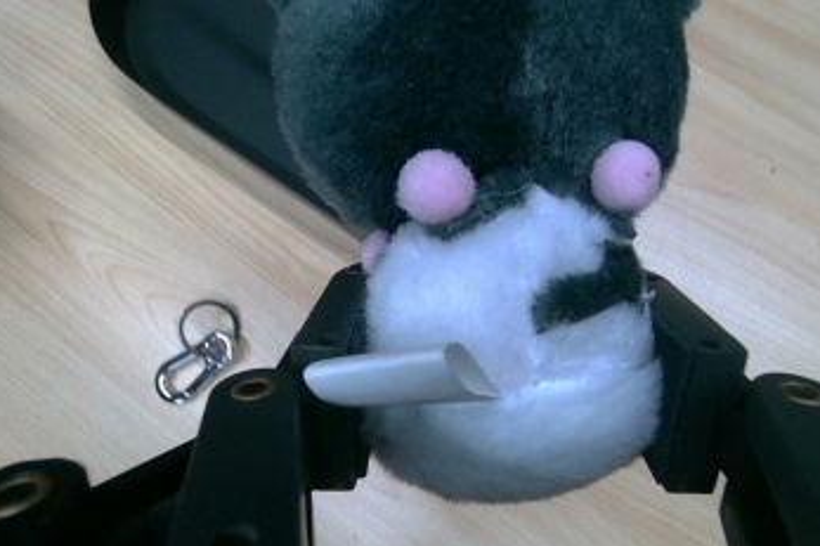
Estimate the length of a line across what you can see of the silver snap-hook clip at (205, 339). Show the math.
Actual size ≈ 5.5 cm
Opposite edges: (178, 403), (221, 303)
Size in the image = √((221 − 178)² + (403 − 303)²) = 109 px
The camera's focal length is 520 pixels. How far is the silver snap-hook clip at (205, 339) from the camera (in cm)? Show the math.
Depth = focal length × actual size / size in the image = 520 × 5.5 / 109 = 26.2 cm
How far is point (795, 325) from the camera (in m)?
0.262
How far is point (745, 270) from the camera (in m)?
0.268
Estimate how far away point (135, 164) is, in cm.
29.3
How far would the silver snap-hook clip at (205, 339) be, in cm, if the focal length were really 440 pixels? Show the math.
Depth = focal length × actual size / size in the image = 440 × 5.5 / 109 = 22.2 cm
